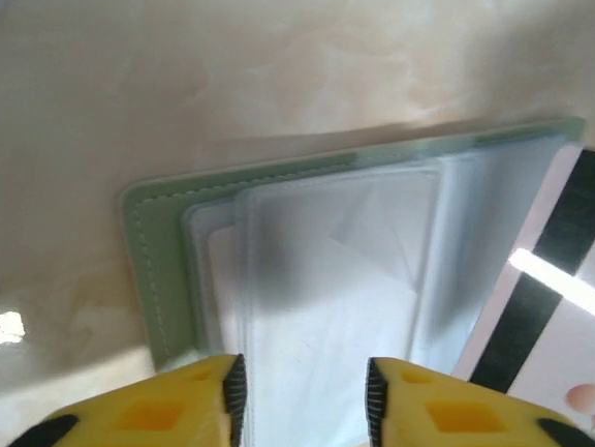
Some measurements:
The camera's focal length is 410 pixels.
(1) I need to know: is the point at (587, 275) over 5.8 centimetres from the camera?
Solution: Yep.
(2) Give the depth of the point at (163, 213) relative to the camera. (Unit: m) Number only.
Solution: 0.087
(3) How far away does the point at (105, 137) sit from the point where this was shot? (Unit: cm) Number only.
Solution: 7.8
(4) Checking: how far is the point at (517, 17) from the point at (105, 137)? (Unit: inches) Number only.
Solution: 4.6
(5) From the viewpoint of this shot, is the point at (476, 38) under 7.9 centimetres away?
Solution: Nope.
